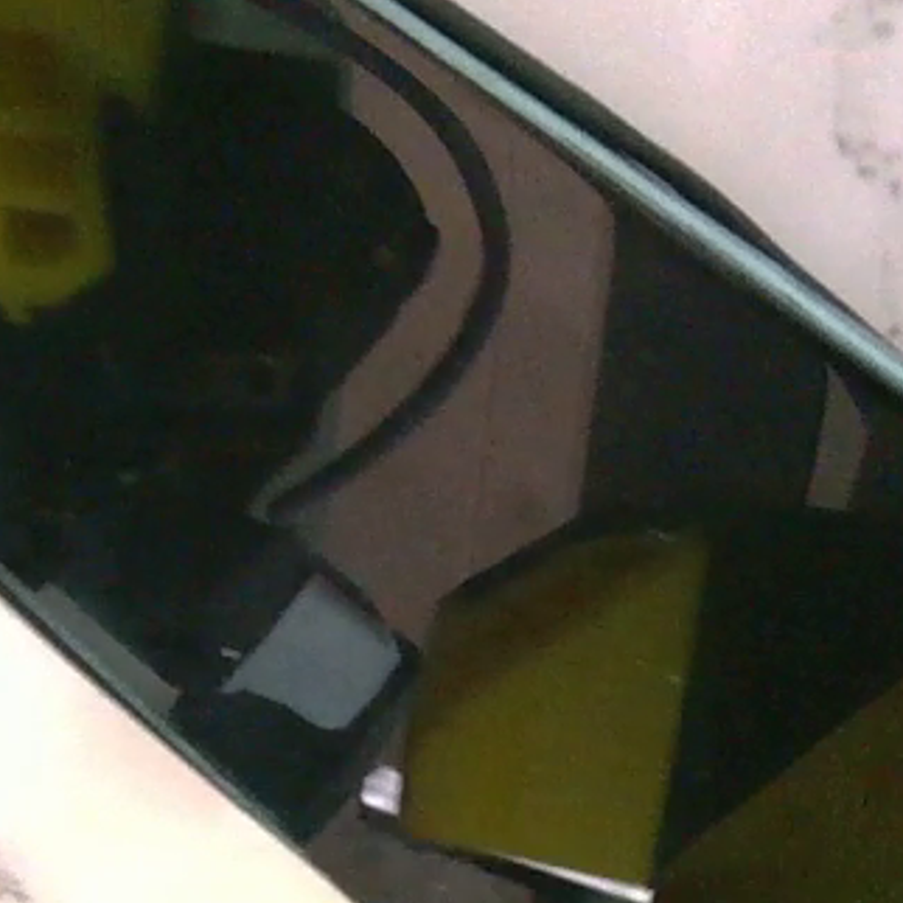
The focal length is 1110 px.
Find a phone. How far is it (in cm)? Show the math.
Pixel: (377, 413)
Edge pixels: (159, 732), (637, 138)
Apparent size = sqrt((637 - 159)^2 + (732 - 138)^2) = 762 px
Physical size: about 8.2 cm
Distance = focal length * physical size / apparent size = 1110 * 8.2 / 762 = 11.9 cm
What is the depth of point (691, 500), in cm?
10.1
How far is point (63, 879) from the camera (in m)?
0.148
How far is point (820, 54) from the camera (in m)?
0.090
